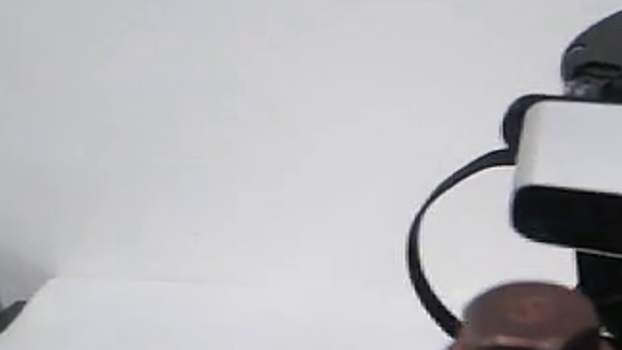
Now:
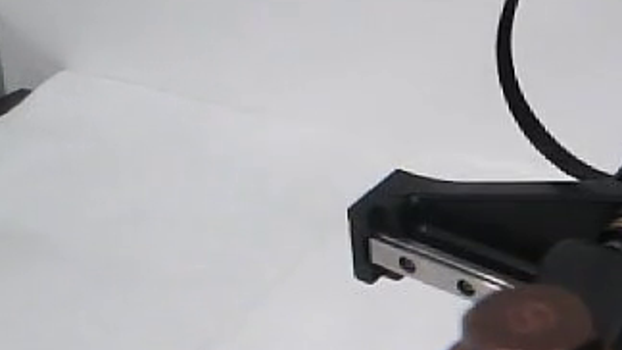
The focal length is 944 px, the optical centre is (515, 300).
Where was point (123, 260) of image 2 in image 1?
out of view
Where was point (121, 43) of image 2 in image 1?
[105, 244]
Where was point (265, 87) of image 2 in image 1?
[246, 261]
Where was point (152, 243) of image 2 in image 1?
out of view
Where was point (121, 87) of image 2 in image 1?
[111, 284]
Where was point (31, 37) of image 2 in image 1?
[20, 253]
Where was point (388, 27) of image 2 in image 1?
[351, 188]
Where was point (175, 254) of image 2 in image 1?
out of view
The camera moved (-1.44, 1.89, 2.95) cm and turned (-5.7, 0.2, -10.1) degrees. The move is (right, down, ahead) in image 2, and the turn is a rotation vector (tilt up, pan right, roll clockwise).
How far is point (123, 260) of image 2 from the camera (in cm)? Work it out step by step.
In image 1: out of view, so can't triangulate
Estimated depth ≈ 57.0 cm
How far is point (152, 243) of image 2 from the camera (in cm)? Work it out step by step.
In image 1: out of view, so can't triangulate
Estimated depth ≈ 59.1 cm
